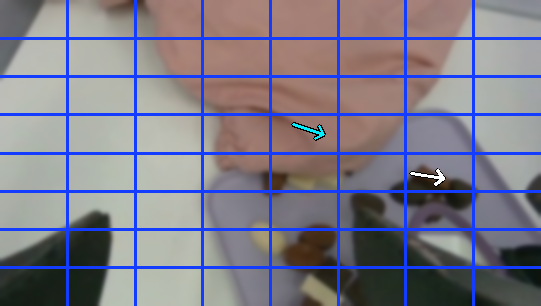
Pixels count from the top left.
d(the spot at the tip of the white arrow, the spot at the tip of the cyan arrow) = 143mm.
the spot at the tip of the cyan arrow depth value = 402mm.
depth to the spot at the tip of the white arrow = 452mm.
